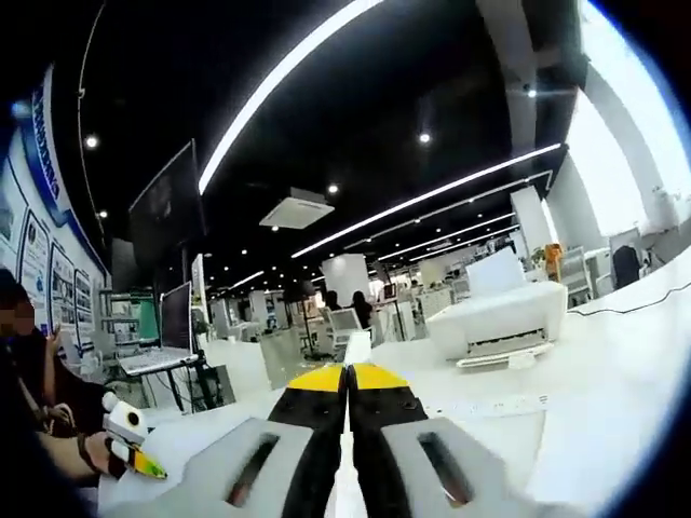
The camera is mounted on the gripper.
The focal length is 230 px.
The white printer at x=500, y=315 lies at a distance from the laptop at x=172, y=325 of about 1.08 m.
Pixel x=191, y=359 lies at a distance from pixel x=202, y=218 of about 0.44 m.
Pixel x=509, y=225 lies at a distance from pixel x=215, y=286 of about 7.78 m.
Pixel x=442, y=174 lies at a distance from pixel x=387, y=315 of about 2.67 m.
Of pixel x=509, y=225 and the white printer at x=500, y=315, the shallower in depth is the white printer at x=500, y=315.
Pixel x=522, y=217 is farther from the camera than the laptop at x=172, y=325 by 3.42 m.
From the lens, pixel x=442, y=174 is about 3.64 m away.
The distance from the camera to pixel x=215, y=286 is 4.96 m.
